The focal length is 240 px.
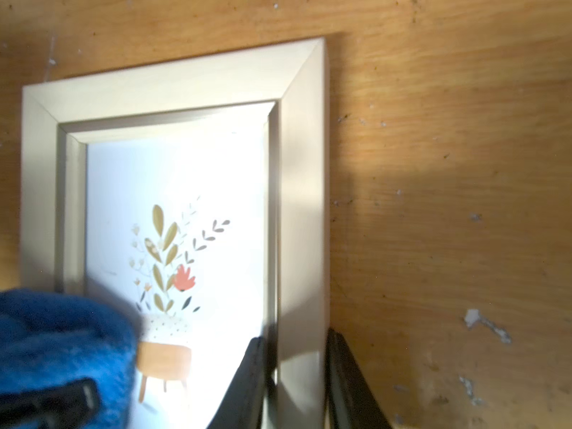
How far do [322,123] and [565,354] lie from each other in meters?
0.109

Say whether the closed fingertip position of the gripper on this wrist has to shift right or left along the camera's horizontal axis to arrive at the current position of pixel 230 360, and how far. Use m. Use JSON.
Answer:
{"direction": "left", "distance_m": 0.023}

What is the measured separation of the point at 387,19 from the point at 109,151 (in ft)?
0.442

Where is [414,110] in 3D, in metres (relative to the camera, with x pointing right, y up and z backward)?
(0.049, 0.037, -0.093)

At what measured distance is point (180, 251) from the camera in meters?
0.107

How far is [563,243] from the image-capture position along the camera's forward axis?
3.22 inches

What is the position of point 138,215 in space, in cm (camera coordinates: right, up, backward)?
(-6.9, -0.1, -11.2)

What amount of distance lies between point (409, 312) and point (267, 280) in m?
0.055

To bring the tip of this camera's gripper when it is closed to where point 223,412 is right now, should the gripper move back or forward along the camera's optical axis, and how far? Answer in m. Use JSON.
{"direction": "back", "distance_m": 0.029}

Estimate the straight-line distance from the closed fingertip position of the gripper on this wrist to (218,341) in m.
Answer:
0.029

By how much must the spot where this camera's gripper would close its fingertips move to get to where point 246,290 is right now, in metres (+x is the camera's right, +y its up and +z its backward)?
(-0.016, 0.021, -0.004)

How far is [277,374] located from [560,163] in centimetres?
11.9

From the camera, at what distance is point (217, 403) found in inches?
3.98

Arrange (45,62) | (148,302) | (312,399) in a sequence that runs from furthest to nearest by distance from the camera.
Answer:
(45,62), (148,302), (312,399)

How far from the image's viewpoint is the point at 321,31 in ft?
0.331

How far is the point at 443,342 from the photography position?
0.089 m

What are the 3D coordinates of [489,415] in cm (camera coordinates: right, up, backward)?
(7.1, -6.6, -8.5)

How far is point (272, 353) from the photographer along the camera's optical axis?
0.090 m

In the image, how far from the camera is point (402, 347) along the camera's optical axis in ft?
0.300

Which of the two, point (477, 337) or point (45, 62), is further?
point (45, 62)

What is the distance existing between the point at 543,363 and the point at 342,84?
4.60 inches

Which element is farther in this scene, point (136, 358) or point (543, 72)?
point (136, 358)

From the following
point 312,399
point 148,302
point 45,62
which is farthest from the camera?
point 45,62

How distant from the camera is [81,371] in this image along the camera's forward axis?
0.307ft

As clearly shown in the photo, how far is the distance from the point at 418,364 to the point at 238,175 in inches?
3.82

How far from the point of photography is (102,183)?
0.115 metres

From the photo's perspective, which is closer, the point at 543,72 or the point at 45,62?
the point at 543,72
